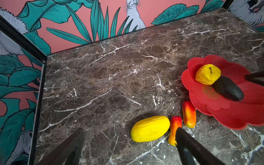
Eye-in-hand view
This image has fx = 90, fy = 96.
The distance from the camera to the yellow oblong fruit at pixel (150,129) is 27.1 cm.
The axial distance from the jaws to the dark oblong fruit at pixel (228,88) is 19.6 cm.
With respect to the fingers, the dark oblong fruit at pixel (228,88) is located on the right.
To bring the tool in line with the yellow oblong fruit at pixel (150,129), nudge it right.
